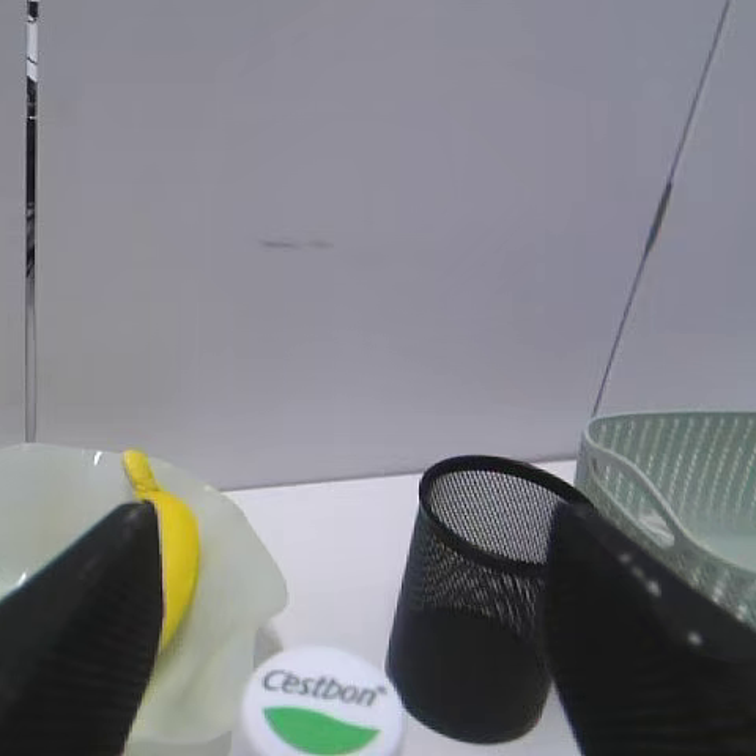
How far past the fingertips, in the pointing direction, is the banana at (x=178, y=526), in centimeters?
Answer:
21.7 centimeters or so.
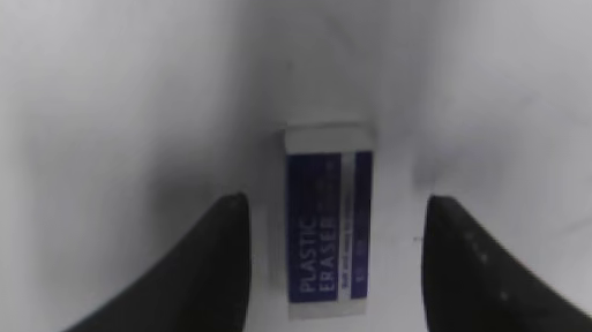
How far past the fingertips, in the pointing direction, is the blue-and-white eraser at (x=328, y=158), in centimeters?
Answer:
0.8 centimeters or so.
